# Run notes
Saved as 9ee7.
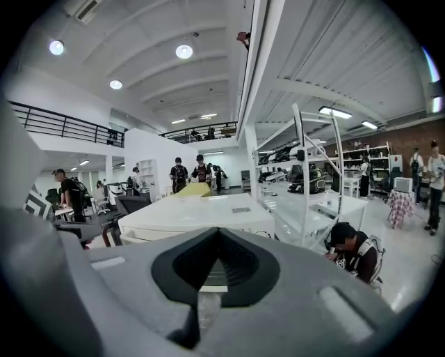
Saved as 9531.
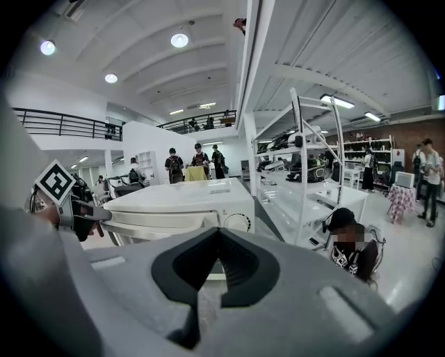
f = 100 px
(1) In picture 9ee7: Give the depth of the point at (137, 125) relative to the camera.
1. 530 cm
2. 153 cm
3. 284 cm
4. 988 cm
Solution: 1.
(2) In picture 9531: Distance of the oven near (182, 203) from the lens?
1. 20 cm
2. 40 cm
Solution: 1.
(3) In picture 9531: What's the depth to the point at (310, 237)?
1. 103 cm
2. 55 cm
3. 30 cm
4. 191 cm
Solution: 1.
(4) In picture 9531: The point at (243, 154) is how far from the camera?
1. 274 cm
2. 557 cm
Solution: 2.
